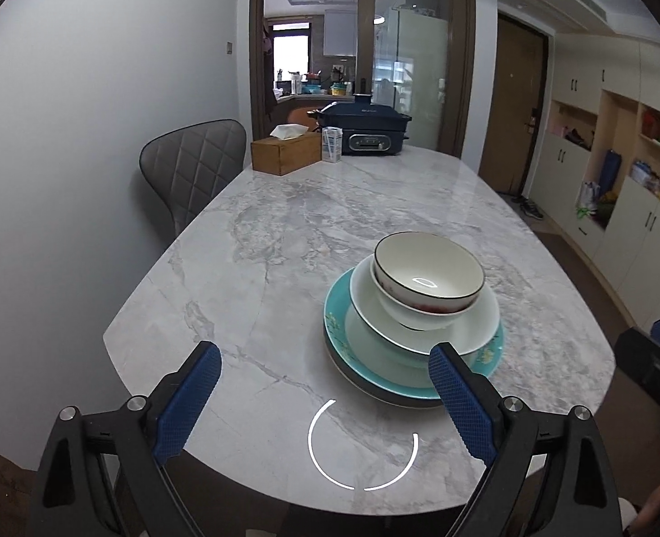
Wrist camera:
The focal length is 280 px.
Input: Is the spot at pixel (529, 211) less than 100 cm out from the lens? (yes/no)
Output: no
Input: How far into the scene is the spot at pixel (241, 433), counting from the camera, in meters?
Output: 0.222 m
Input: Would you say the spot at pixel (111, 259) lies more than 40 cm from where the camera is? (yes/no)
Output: yes
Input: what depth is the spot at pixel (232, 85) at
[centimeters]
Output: 150.3 cm
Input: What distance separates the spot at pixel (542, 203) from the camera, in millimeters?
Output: 2555 mm
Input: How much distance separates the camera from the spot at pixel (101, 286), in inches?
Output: 27.1 in
